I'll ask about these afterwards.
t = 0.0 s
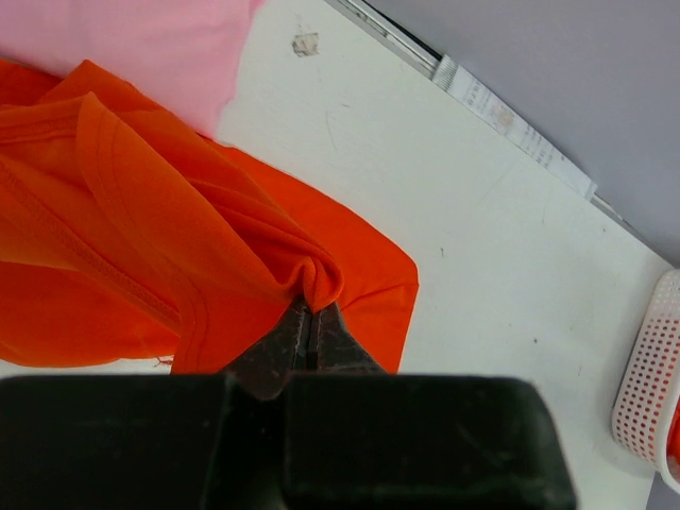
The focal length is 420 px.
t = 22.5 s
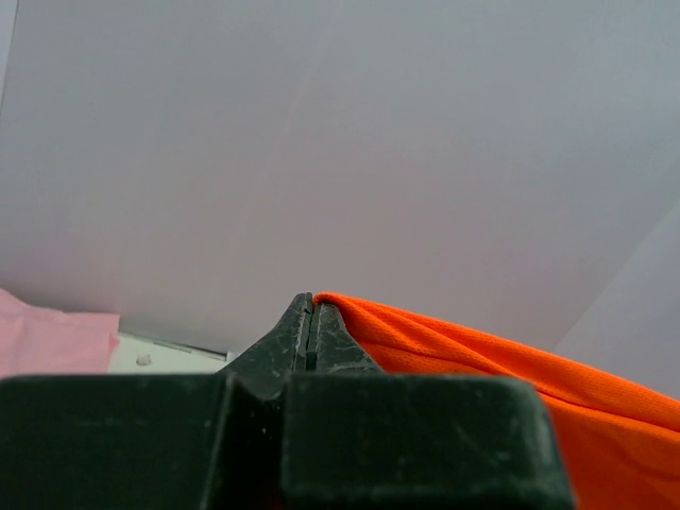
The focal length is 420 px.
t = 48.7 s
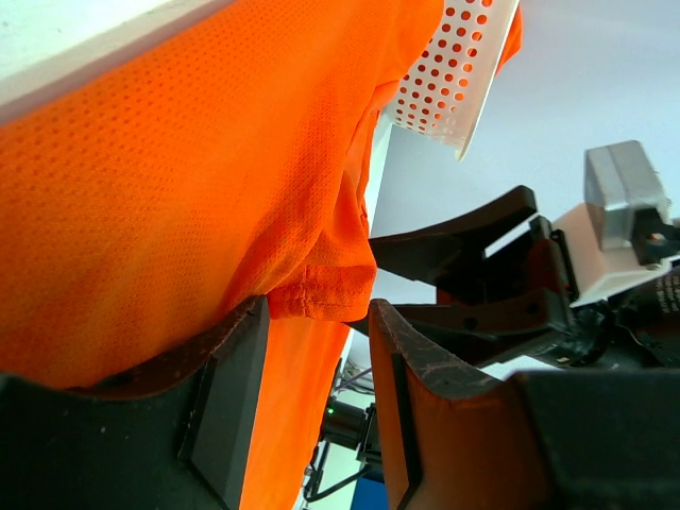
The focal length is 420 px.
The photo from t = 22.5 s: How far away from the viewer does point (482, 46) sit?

~0.678 m

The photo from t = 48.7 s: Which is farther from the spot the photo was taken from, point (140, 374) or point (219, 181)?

Point (219, 181)

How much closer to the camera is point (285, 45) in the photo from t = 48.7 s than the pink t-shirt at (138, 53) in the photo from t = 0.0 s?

0.210 m

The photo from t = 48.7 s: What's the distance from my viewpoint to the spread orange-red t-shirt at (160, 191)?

~0.085 m

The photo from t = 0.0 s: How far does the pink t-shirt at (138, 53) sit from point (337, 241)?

~0.234 m

